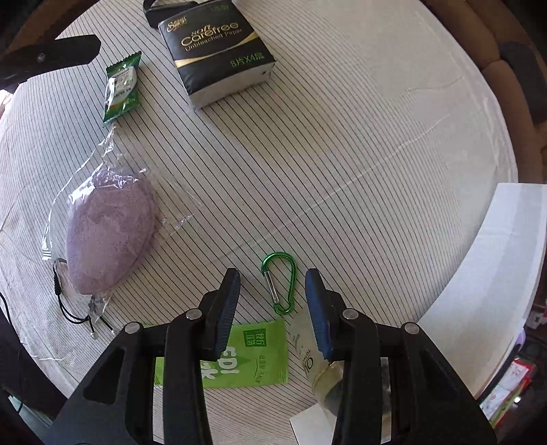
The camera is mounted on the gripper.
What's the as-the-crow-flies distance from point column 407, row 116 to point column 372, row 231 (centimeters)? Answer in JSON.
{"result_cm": 10.6}

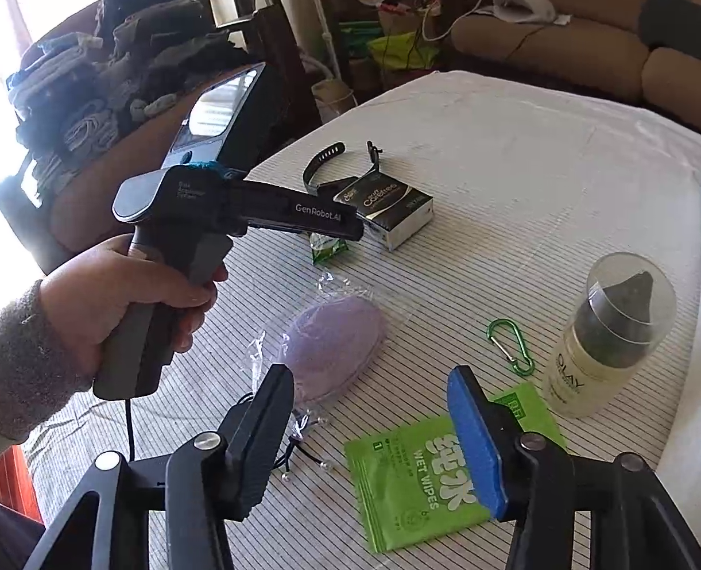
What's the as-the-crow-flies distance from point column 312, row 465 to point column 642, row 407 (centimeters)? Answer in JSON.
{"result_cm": 21.0}

